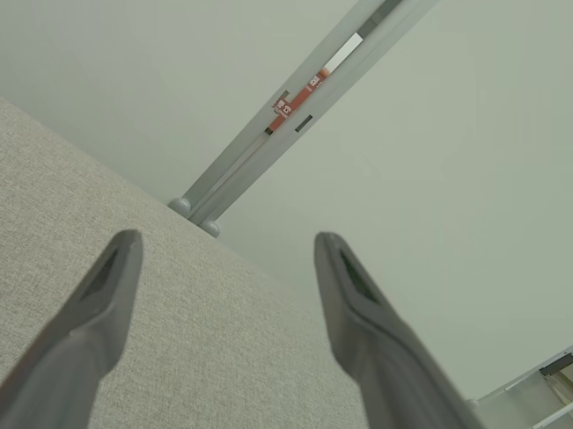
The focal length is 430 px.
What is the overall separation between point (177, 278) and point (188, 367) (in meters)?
0.086

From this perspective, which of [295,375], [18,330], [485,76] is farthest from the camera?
[485,76]

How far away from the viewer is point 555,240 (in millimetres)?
953

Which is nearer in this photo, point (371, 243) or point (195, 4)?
point (195, 4)

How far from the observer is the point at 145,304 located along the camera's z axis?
0.297 meters

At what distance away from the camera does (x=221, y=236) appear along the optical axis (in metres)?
0.822

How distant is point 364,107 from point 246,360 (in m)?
0.512

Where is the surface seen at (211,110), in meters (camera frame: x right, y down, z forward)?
(-0.122, -0.172, 0.698)

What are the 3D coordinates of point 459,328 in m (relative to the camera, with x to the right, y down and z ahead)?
(0.391, 0.261, 1.054)

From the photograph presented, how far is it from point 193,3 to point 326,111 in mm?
266

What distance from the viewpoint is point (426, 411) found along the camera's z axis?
67mm

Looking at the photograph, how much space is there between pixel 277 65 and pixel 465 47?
28.7cm

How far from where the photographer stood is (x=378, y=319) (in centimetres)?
8.3

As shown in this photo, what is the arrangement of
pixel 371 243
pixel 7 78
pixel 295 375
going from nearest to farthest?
pixel 295 375
pixel 7 78
pixel 371 243

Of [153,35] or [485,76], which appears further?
[485,76]

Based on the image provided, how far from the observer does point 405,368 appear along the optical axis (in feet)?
0.244

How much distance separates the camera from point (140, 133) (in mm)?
695

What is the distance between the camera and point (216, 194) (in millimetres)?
778

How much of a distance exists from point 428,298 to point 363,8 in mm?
614

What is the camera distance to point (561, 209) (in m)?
0.913

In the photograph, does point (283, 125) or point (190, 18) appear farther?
point (283, 125)

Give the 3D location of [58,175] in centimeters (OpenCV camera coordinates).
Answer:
(-18.8, -3.3, 33.3)

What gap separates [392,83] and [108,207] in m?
0.525
